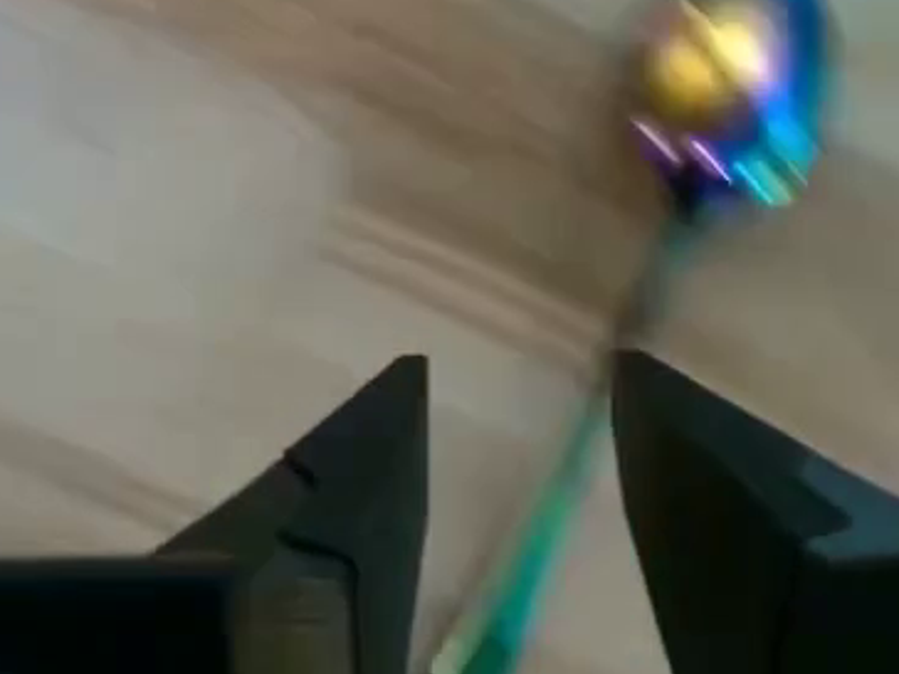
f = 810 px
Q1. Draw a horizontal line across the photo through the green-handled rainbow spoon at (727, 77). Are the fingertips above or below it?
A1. Below.

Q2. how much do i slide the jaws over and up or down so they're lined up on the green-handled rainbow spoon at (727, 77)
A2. Right 4.1 centimeters, up 3.4 centimeters.

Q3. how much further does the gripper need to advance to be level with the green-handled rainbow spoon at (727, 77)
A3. 5.4 centimeters.

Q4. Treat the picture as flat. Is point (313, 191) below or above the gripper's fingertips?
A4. Above.

